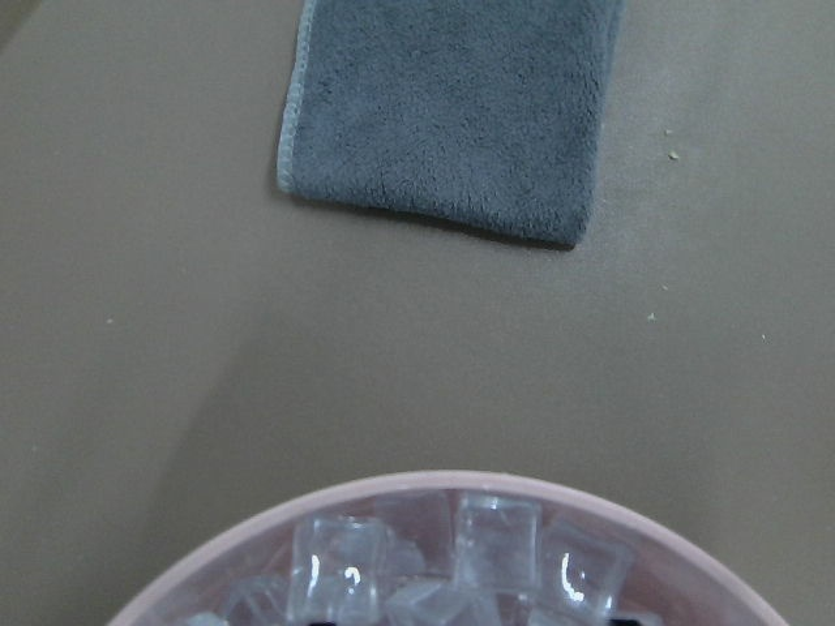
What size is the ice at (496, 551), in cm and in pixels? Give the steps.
Physical size ≈ 2.5 cm
Edge pixels: (495, 589), (499, 497)
Apparent size = √((499 - 495)² + (589 - 497)²) = 92 px
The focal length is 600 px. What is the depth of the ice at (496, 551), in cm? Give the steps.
Depth = focal length · physical size / apparent size = 600 · 2.5 / 92 = 16.3 cm
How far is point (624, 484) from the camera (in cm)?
23.3
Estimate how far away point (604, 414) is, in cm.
23.6
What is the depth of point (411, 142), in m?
0.233
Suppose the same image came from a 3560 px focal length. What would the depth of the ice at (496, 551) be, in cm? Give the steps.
Depth = focal length · physical size / apparent size = 3560 · 2.5 / 92 = 96.7 cm
